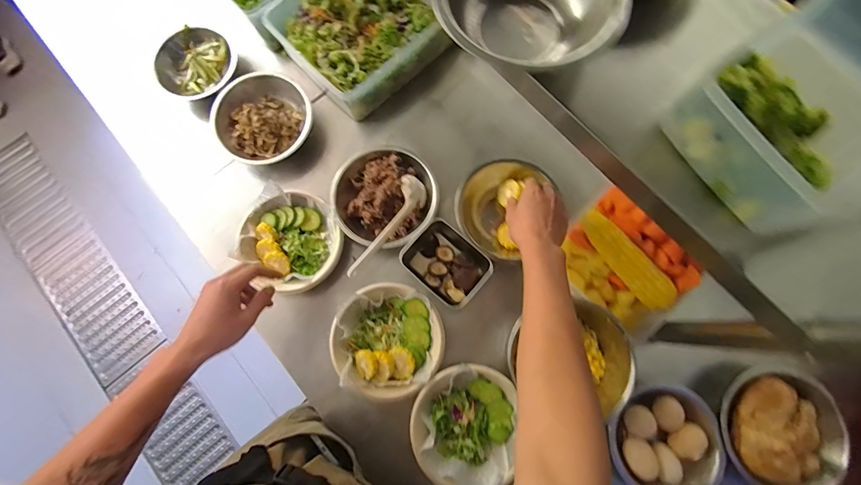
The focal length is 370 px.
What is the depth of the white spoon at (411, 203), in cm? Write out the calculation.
Edge pixels: (409, 174), (350, 277)
Physical size parallel to the image plane ≈ 20.7 cm
Size in the image = sqrt((409 - 350)^2 + (277 - 174)^2) = 119 px
Distance = focal length * physical size / size in the image = 370 * 20.7 / 119 = 64.4 cm
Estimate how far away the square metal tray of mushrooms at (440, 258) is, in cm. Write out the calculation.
Edge pixels: (409, 243), (473, 298)
Physical size parallel to the image plane ≈ 15.1 cm
Size in the image = sqrt((473 - 409)^2 + (298 - 243)^2) = 84 px
Distance = focal length * physical size / size in the image = 370 * 15.1 / 84 = 66.5 cm
